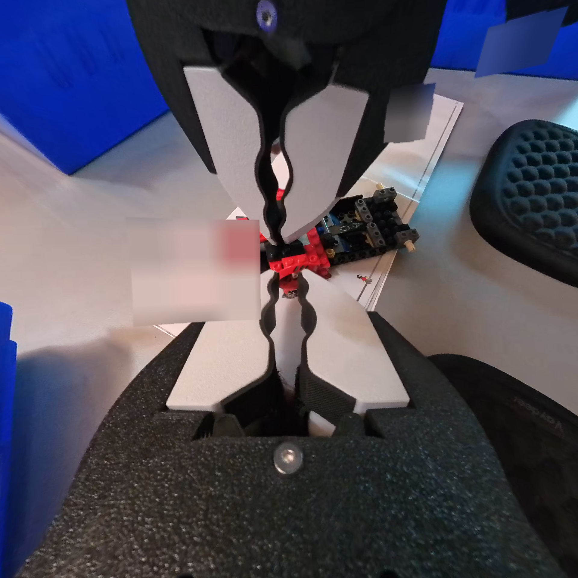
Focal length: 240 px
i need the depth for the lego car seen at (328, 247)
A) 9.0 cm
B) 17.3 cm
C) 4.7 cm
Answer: B
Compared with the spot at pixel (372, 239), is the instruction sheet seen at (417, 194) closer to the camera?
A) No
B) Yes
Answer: A
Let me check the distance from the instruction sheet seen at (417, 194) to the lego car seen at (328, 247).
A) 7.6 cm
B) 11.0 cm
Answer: B
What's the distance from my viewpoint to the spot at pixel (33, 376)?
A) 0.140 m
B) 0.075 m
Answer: A
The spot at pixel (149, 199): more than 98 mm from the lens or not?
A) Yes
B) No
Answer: A
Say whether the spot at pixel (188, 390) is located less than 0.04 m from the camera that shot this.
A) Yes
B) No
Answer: B
